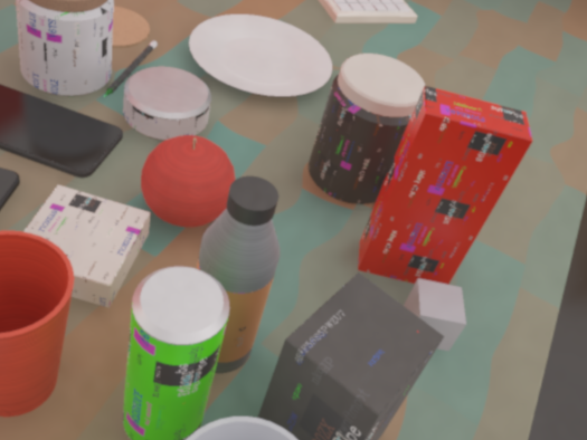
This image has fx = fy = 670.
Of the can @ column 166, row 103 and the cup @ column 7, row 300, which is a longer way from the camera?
the can
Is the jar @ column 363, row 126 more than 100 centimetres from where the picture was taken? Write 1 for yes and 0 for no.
0
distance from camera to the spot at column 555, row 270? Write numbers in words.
sixty-five centimetres
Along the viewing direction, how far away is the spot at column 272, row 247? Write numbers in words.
forty-three centimetres
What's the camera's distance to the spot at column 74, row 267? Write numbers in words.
fifty centimetres
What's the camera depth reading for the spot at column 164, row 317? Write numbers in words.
thirty-six centimetres
